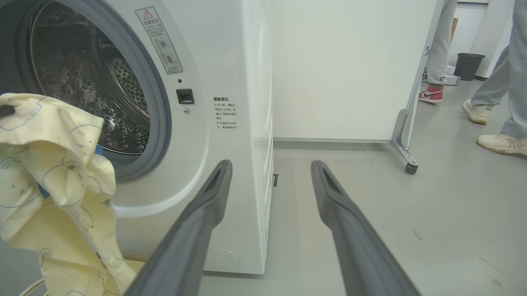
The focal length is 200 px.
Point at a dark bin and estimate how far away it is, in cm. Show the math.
Pixel: (469, 66)
Endpoints: (466, 80), (471, 54)
Size in the image = √((471 − 466)² + (80 − 54)²) = 26 px
Real size ≈ 27.8 cm
Depth = focal length × real size ÷ size in the image = 200 × 27.8 ÷ 26 = 213.8 cm
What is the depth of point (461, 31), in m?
2.283
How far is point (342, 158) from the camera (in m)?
1.008
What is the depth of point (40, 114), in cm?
23.1
